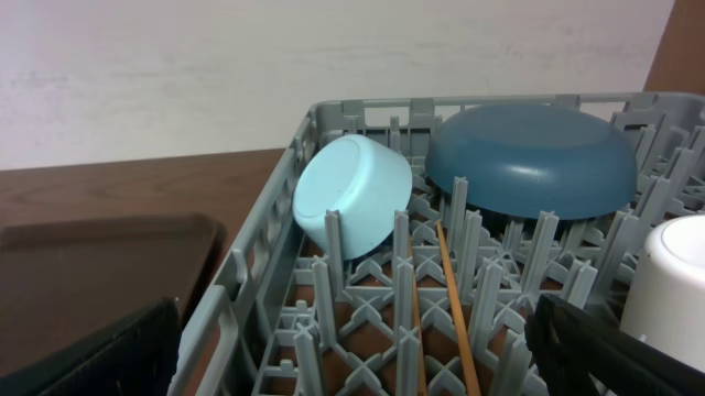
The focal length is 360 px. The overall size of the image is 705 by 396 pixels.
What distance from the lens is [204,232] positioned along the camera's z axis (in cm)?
41.4

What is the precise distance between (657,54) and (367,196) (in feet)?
1.95

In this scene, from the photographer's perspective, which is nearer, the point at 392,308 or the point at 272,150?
the point at 392,308

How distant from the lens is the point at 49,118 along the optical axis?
56.0 cm

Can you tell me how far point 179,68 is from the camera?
0.53 meters

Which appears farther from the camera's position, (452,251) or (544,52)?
(544,52)

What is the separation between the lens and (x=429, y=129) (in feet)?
1.65

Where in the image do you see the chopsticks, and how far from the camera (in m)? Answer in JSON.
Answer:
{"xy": [457, 303], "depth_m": 0.281}

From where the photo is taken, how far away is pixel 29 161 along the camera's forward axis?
1.950ft

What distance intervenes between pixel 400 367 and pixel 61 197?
55.5cm

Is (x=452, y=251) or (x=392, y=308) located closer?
(x=392, y=308)

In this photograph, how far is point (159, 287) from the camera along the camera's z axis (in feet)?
1.12

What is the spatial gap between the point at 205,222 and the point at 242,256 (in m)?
0.22

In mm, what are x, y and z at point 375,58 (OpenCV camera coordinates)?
(39, -210, 543)

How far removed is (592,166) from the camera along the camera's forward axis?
0.29 meters

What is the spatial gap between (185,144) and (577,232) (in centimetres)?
56.4

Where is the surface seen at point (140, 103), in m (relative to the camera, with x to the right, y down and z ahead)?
(-0.327, -0.145, 0.555)

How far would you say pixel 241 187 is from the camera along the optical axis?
0.50m
